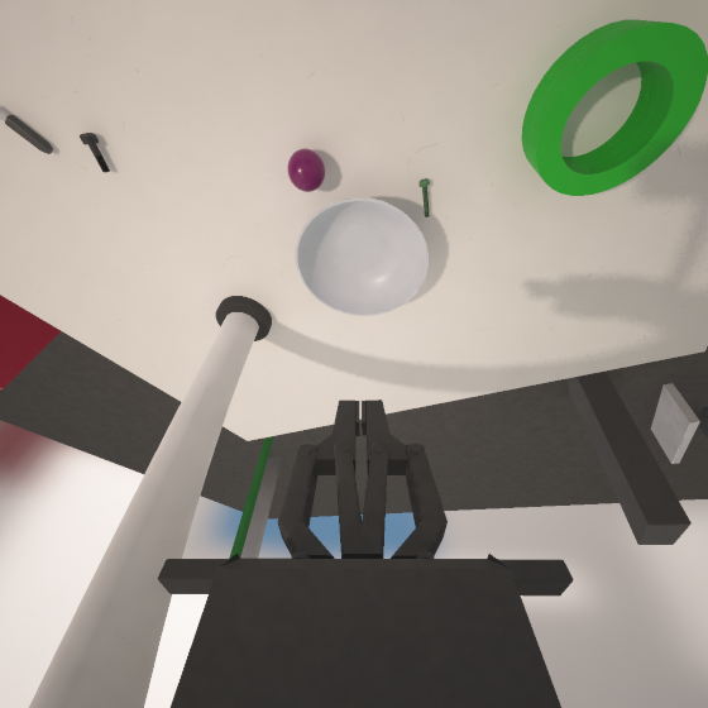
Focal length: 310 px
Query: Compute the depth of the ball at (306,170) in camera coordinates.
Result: about 30.9 cm
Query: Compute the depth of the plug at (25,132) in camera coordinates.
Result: about 33.0 cm
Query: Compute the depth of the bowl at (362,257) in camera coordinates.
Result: about 41.7 cm
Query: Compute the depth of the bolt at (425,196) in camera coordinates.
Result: about 34.6 cm
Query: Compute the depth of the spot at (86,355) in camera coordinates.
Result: about 211.3 cm
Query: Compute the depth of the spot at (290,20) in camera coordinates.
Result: about 25.8 cm
